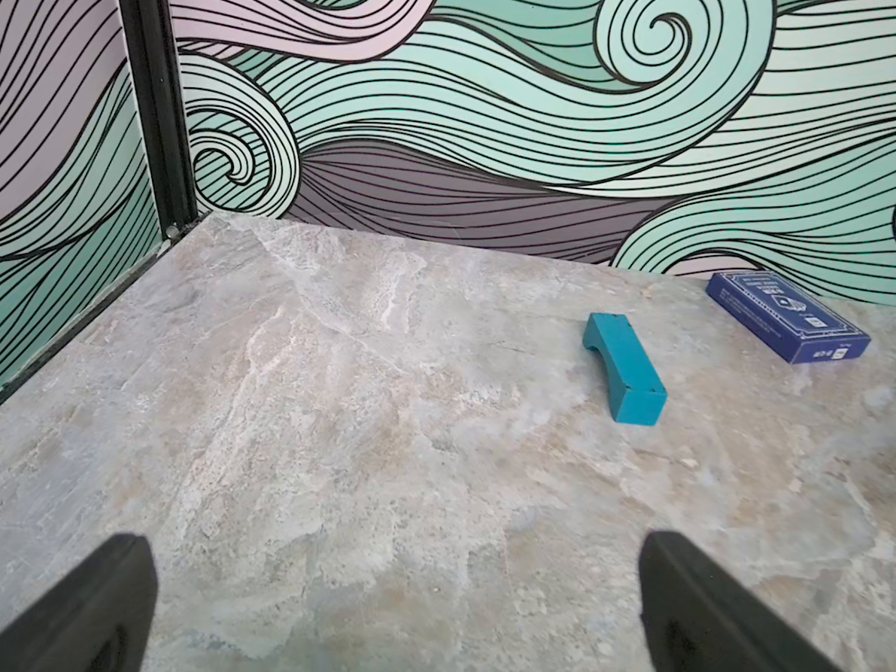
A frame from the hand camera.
Q: Swinging the camera left or right: which one points it more away from the storage box near (802,329)?
A: left
Q: If a perception system reported the teal block near (636,388)'s side relative to the gripper in the camera view without error, which side would it report, right or left?
A: right
Q: If I rotate the picture 270 degrees clockwise, is the gripper above or below the teal block near (636,388)?
A: below
